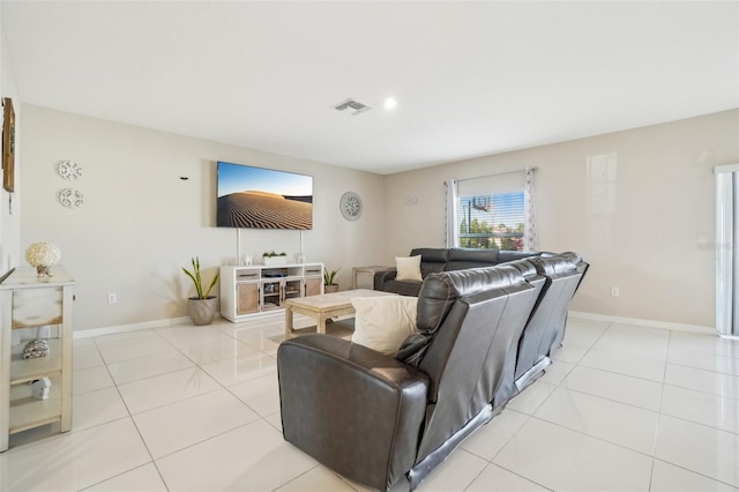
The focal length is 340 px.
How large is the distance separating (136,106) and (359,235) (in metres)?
4.09

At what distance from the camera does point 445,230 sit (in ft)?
20.2

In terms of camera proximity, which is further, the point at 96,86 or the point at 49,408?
the point at 96,86

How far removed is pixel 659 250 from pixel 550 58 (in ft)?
9.76

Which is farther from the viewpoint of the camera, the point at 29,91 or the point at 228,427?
the point at 29,91

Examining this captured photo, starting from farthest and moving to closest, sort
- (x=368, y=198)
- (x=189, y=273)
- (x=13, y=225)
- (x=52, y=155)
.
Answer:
1. (x=368, y=198)
2. (x=189, y=273)
3. (x=52, y=155)
4. (x=13, y=225)

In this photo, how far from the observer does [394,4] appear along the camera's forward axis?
6.58 ft

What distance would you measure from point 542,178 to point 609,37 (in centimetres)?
286

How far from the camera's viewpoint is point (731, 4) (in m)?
2.03

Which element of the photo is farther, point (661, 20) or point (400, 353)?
point (661, 20)

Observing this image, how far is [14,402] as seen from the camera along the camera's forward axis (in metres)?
2.02

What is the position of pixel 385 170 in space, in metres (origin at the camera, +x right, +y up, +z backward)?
(0.31, 1.50, -6.73)

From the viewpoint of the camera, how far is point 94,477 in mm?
1560

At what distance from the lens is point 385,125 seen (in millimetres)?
4086

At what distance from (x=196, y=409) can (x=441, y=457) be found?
1.57 meters

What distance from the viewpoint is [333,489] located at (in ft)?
4.89

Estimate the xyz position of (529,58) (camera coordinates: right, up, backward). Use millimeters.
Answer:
(1229, 1441, -2602)

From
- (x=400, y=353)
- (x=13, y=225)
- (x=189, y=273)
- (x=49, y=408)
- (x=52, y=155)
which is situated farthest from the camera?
(x=189, y=273)

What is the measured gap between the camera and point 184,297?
4465 mm

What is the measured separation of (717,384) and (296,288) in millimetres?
4592

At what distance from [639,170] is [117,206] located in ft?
20.8

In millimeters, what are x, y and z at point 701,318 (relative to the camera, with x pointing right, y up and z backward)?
(3787, -823, -3863)

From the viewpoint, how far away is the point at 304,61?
8.66 feet
